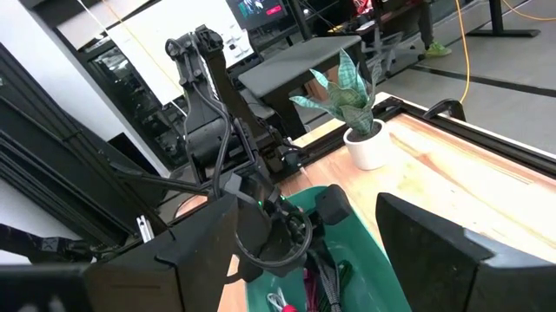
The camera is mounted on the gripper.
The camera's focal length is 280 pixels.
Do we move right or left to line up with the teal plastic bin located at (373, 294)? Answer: right
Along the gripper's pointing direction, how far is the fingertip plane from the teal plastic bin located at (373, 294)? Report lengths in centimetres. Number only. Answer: 20.3
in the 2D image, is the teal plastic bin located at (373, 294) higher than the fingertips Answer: no
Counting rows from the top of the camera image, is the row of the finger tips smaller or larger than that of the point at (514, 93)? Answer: larger
